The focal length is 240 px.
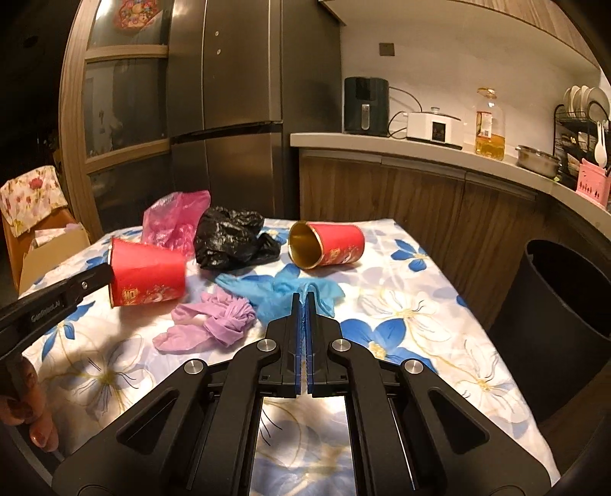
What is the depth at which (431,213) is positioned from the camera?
0.697m

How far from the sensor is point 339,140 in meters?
0.740

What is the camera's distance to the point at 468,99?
80.4 cm

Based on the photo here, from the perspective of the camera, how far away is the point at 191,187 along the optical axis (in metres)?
1.047

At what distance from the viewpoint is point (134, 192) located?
3.259 ft

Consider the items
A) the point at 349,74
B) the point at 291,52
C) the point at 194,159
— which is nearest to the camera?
the point at 291,52

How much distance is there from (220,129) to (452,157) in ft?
2.830

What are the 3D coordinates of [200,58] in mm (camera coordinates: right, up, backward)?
(-447, 804, -700)

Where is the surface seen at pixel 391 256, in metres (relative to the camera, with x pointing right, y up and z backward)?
(0.139, -0.022, -0.343)

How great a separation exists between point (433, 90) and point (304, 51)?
0.701m

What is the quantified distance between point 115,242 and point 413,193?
78.5cm

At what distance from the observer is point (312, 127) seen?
94.3cm

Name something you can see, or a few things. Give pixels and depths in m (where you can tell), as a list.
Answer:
- blue glove [282,292]
- cardboard box [49,252]
- black trash bin [561,317]
- black bag [229,242]: 0.260 m
- kitchen counter [420,149]: 0.621 m
- flowered tablecloth [401,324]: 0.206 m

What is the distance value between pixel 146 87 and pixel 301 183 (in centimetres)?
107.5

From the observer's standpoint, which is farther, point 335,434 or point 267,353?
point 335,434

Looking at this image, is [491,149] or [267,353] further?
[491,149]

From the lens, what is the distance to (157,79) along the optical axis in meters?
0.884

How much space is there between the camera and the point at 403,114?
92.0 centimetres
